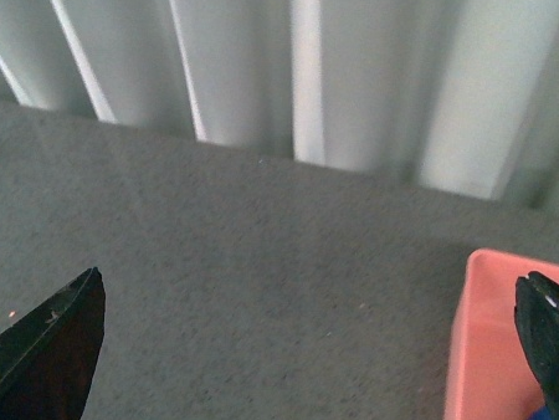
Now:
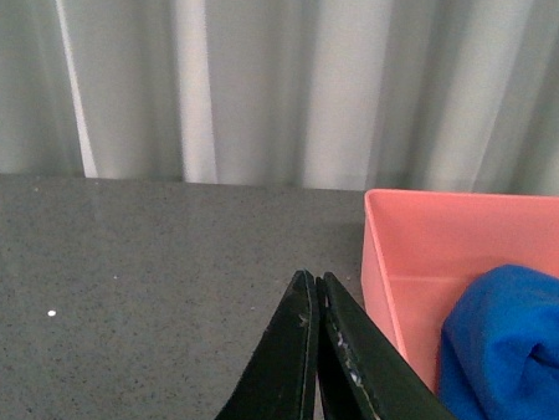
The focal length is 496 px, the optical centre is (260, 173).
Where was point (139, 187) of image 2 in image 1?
[245, 159]
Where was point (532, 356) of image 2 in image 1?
out of view
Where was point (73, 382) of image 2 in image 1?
[153, 378]
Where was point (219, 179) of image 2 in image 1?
[327, 162]
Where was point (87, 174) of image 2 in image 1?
[198, 137]
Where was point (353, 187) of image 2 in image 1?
[477, 191]
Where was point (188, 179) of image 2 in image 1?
[295, 156]
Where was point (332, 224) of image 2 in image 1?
[439, 241]
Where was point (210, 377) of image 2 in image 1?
[273, 405]
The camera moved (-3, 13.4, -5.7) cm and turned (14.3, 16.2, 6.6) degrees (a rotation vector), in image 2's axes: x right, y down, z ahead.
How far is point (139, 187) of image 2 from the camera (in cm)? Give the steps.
Same point in image 1: (245, 159)
Lens distortion: small
With the camera's turn undone = (245, 159) rotated by (-14.3, -16.2, -6.6) degrees = (103, 298)
Shift in y = 298 - 187 = 111 px
Pixels from centre = 298 - 173 = 125 px
Depth = (focal length · move down - pixels from centre · move ahead) / shift = (496 · 13.4 - 125 · (-5.7)) / 111 = (6646.4 - (-712.5)) / 111 = 7358.9 / 111 = 66.3 cm
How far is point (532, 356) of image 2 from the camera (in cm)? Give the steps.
Same point in image 1: out of view, so can't triangulate
Depth by eye ≈ 35.6 cm
